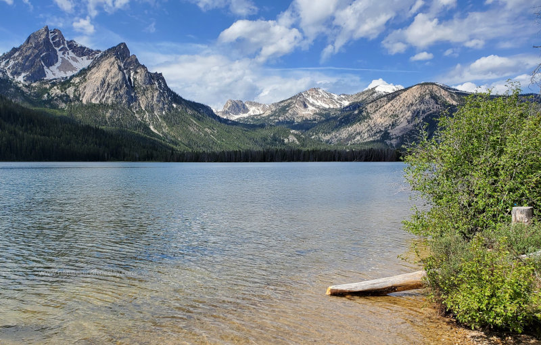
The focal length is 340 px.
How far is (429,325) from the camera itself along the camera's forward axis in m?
10.9

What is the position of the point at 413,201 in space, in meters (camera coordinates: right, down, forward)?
(19.11, 3.84, 45.28)

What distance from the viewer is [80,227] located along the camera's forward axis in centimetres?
2848

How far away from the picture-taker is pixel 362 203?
142ft

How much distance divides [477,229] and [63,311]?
18.6 m

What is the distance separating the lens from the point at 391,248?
2202 cm

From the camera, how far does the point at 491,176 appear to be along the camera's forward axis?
16188mm

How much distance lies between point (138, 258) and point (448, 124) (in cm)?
1924

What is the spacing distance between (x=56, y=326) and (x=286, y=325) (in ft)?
24.9

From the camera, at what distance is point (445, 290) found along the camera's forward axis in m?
11.0

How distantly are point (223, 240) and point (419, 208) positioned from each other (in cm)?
2564

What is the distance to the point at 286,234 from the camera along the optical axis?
26.3 m

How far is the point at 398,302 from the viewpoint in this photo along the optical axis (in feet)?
42.7

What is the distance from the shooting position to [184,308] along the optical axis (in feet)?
41.6

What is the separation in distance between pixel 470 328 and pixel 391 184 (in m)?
63.1

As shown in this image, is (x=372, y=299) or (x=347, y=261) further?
(x=347, y=261)

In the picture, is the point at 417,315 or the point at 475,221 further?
the point at 475,221

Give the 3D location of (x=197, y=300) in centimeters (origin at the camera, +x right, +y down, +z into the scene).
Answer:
(-289, 510, 1349)

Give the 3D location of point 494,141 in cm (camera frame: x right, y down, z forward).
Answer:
(1121, -154, 1700)

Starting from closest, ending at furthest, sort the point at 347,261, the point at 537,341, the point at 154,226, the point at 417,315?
the point at 537,341 → the point at 417,315 → the point at 347,261 → the point at 154,226

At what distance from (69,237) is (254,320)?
19583 millimetres

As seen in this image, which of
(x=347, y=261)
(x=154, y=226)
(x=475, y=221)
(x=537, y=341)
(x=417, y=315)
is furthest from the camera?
(x=154, y=226)

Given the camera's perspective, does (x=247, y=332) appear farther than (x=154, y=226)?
No
